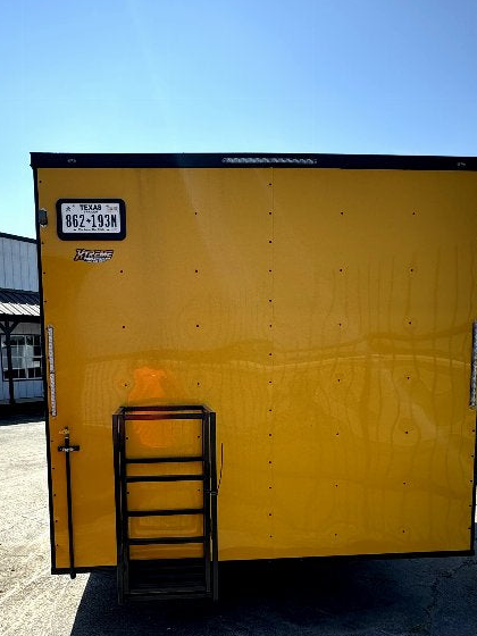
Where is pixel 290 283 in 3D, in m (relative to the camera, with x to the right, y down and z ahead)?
(0.41, -0.25, 4.59)

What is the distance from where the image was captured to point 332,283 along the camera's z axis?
4.64 metres

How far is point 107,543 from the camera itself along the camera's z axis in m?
4.21

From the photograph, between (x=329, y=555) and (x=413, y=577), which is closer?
(x=329, y=555)

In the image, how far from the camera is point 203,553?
13.9 feet

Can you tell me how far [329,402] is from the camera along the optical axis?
181 inches

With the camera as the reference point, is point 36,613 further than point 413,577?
No

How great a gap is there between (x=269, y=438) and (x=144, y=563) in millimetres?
1538

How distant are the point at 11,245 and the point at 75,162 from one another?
21897 millimetres

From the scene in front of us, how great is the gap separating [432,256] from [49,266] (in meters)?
3.12

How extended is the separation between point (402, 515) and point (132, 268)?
3.13 meters

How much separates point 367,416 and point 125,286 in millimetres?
2293

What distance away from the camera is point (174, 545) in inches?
168

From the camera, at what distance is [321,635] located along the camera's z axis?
3.97 meters

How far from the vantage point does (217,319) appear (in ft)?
14.7

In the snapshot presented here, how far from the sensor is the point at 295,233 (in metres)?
4.61

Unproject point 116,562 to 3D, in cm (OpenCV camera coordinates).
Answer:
(-103, 205, 418)

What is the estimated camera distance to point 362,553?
4557mm

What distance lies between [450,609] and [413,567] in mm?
1088

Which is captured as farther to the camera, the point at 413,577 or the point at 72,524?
the point at 413,577

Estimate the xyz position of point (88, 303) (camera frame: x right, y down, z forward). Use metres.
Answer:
(-1.21, -0.10, 4.32)
